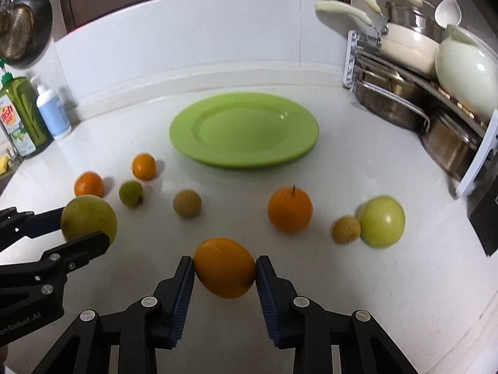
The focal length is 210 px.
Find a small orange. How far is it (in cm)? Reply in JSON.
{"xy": [289, 207], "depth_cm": 17.0}
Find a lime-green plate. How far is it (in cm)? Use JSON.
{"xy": [232, 129], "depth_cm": 30.5}
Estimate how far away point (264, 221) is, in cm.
20.0
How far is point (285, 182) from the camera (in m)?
0.231
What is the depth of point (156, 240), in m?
0.196
